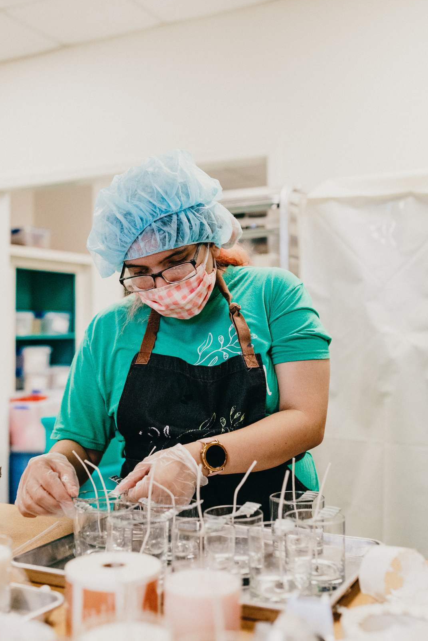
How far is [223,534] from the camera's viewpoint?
1.01 metres

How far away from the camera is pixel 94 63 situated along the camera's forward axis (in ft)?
11.3

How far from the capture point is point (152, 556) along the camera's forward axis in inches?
38.8

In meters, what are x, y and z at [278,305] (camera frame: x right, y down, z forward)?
(0.17, -0.04, 1.65)

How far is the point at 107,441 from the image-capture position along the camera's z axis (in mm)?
1705

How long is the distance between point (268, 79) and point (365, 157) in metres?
0.63

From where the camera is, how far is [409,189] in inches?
89.3

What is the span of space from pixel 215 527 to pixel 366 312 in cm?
148

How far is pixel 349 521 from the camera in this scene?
2.36m

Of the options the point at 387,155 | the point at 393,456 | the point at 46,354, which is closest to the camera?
the point at 393,456

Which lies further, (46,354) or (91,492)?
(46,354)

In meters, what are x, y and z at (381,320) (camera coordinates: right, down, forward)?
(0.60, 0.00, 2.33)

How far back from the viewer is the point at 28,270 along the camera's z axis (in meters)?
4.89

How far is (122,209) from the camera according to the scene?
5.05 feet

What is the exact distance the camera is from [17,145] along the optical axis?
368cm

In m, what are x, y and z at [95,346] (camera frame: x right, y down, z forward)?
(-0.31, 0.07, 1.69)

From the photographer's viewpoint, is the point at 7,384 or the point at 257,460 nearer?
the point at 257,460

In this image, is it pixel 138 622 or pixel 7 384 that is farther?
pixel 7 384

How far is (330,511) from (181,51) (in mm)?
2740

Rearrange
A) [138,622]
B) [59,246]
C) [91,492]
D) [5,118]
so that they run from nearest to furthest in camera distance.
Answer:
[138,622], [91,492], [5,118], [59,246]

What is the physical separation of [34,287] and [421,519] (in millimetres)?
3513

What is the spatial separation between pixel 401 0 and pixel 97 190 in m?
3.13

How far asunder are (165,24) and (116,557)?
3.00 m
